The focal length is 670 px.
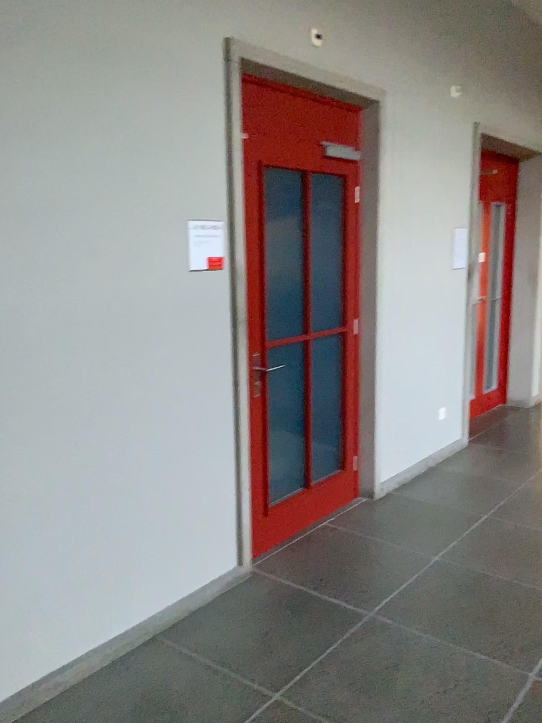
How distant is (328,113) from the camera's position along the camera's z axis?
12.2ft

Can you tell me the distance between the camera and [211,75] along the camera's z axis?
9.41ft

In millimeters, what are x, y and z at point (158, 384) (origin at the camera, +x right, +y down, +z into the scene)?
(-468, 95, 2784)

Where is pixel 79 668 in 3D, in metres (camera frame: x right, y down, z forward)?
(-0.72, 1.16, 2.54)

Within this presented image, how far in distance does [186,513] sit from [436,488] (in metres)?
2.12

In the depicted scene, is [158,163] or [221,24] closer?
[158,163]

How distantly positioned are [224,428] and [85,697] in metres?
1.24

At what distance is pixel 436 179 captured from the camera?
4.80 m

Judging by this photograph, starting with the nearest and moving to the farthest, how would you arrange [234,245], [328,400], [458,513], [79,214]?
[79,214] < [234,245] < [458,513] < [328,400]

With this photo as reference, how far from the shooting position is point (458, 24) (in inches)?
194

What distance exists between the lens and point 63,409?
241cm

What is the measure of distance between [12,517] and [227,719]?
1009 millimetres

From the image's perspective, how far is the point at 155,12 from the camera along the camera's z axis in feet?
8.45

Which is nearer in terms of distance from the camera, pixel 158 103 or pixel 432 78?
pixel 158 103

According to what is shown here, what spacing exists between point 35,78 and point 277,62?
139 centimetres

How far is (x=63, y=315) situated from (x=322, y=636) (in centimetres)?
167

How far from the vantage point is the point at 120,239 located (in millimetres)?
2549

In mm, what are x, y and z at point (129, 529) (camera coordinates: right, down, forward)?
(-572, 682, 2724)

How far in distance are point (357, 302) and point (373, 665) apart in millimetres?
2105

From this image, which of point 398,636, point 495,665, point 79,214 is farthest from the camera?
point 398,636

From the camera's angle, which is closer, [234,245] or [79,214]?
[79,214]

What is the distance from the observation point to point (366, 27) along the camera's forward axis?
3.85m

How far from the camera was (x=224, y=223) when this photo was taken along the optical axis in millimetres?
3004
